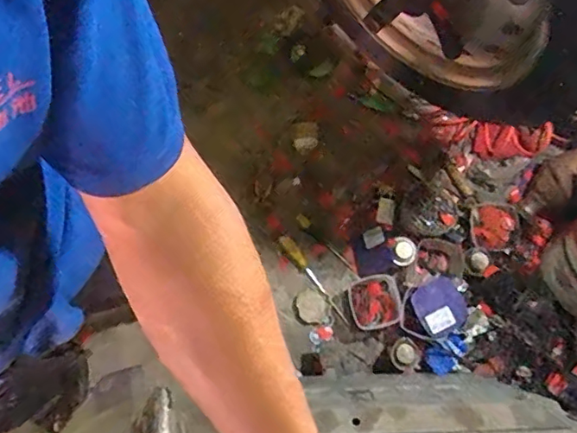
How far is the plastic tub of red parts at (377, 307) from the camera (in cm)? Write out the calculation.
Edges: (374, 275), (374, 331)
Physical size ≈ 13.6 cm
Apparent size = 331 − 275 = 56 px
Focal length ≈ 540 px
Depth = focal length × physical size / apparent size = 540 × 13.6 / 56 = 131.1 cm
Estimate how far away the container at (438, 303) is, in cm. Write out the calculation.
Edges: (425, 282), (456, 331)
Physical size ≈ 14.1 cm
Apparent size = √((456 − 425)² + (331 − 282)²) = 58 px
Depth = focal length × physical size / apparent size = 540 × 14.1 / 58 = 131.3 cm
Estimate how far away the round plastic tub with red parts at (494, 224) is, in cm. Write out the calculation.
Edges: (469, 226), (519, 226)
Physical size ≈ 12.6 cm
Apparent size = 519 − 469 = 50 px
Depth = focal length × physical size / apparent size = 540 × 12.6 / 50 = 136.1 cm
